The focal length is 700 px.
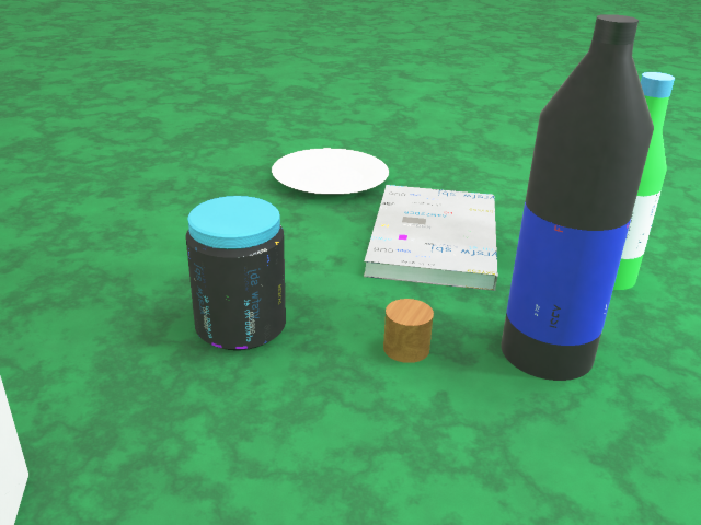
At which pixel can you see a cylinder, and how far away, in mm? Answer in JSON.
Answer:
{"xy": [408, 330], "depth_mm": 638}

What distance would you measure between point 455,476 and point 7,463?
1.056ft

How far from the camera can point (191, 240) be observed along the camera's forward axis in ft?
2.055

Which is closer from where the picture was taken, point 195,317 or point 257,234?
point 257,234

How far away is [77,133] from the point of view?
3.794 ft

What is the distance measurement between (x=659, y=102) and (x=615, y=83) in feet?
0.653

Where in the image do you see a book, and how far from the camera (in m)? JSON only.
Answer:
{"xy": [434, 238], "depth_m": 0.829}

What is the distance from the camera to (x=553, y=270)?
0.588m

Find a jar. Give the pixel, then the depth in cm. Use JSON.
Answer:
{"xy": [237, 271], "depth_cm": 61.5}

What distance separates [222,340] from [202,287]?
0.057m

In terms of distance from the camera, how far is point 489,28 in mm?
1971

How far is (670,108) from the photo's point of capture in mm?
1369

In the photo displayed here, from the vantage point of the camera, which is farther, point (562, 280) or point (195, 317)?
point (195, 317)

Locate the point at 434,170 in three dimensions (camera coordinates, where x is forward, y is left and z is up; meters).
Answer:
(1.065, -0.128, 0.141)

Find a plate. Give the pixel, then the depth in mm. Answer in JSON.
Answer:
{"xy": [330, 171], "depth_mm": 1040}

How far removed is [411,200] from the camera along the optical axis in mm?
919

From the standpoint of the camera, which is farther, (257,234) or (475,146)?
(475,146)

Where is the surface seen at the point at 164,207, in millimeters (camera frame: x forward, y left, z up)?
(928, 247, 73)

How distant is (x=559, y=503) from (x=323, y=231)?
1.524ft

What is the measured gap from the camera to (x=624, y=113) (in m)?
0.523

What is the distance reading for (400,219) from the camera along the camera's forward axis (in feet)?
2.858
